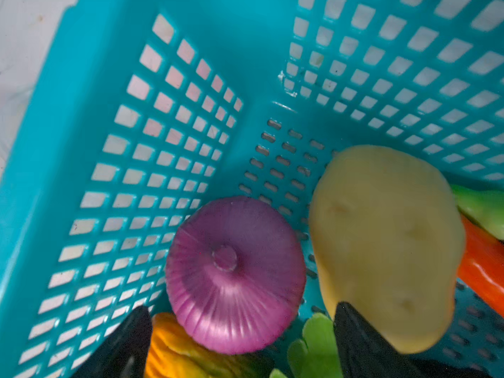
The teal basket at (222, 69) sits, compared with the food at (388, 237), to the left in the photo.
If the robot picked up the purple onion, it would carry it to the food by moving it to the right in the frame.
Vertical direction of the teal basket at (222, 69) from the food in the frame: up
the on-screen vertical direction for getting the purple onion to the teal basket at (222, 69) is up
